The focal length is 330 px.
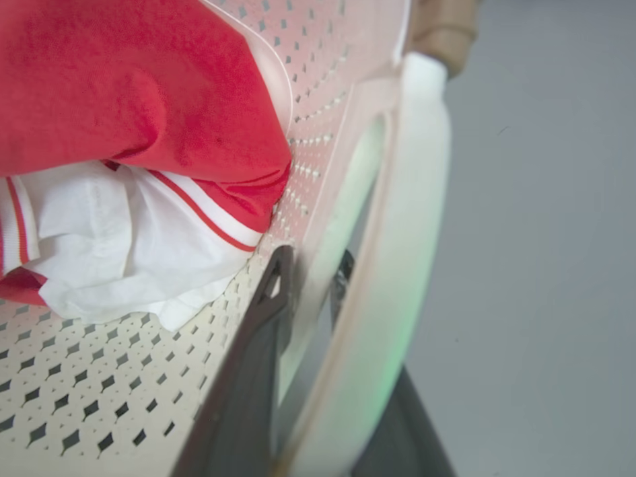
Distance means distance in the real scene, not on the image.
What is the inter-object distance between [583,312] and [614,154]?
23.3 cm

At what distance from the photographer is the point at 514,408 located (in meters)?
0.433

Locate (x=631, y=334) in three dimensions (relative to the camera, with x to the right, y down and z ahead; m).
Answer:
(0.414, 0.126, 0.434)

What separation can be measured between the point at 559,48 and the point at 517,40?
0.062 meters

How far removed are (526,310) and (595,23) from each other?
1.326 ft

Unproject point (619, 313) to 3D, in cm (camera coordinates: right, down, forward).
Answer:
(39.2, 9.8, 43.0)

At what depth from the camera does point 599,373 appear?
43.9 centimetres

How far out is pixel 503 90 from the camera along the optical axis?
0.443 metres

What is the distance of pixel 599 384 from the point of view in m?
0.441

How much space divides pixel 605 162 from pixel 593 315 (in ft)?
0.714

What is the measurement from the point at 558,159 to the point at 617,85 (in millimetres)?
137

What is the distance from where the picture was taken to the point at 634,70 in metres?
0.457

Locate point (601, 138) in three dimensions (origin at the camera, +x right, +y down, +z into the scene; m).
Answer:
(0.398, -0.140, 0.464)

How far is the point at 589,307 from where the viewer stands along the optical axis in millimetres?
426

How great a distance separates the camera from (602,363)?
0.437 m

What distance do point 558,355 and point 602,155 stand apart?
0.937 ft

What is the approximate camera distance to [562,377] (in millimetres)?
435

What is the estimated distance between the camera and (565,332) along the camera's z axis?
1.402ft
